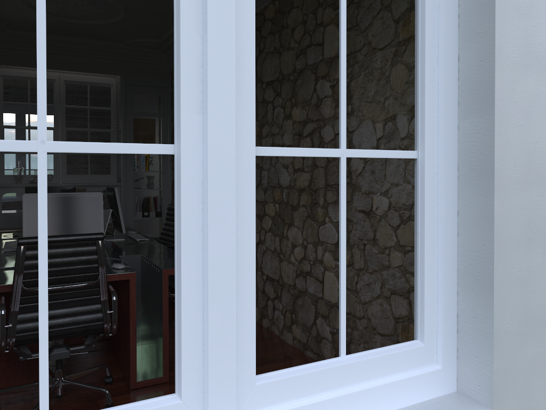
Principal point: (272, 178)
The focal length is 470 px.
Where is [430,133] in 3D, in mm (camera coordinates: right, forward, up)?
(465, 1398, 134)

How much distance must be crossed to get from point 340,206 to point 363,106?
173 centimetres

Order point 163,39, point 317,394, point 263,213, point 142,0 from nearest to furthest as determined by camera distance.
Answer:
point 317,394, point 263,213, point 142,0, point 163,39

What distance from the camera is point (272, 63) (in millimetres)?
3959

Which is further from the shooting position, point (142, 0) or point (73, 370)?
point (142, 0)

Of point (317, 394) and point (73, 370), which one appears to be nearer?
point (317, 394)

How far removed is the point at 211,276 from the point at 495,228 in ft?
3.77

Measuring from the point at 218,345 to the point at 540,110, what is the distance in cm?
153

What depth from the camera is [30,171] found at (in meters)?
6.22

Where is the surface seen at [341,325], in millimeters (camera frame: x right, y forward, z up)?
(186, 1284, -400)

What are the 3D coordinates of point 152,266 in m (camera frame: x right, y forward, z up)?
(-0.83, 3.24, -0.60)

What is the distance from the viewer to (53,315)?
257 centimetres

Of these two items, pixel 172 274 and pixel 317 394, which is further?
pixel 172 274

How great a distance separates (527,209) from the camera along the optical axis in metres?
1.80

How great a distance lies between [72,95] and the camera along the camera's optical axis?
6.45m

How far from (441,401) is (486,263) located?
1.39 ft

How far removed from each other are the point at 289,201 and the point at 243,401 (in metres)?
2.64

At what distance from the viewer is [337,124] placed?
3.13m

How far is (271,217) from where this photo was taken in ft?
13.1

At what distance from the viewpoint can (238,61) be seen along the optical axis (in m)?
1.11

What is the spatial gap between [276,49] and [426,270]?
2865 mm

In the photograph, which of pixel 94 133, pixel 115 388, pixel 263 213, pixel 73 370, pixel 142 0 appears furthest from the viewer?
pixel 94 133

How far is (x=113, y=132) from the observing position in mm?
6679
